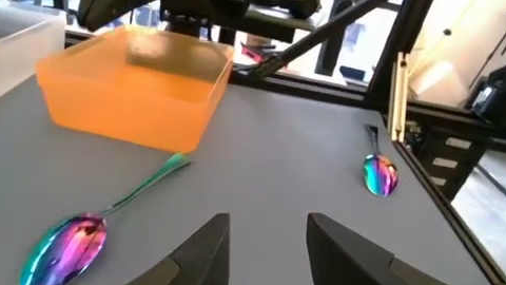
* **the teal handle seen at (x=177, y=162) left-right offset from the fingertips:** left 0.074 metres
* **the teal handle seen at (x=177, y=162) offset from the jaw tips along pointing direction:** 0.249 metres
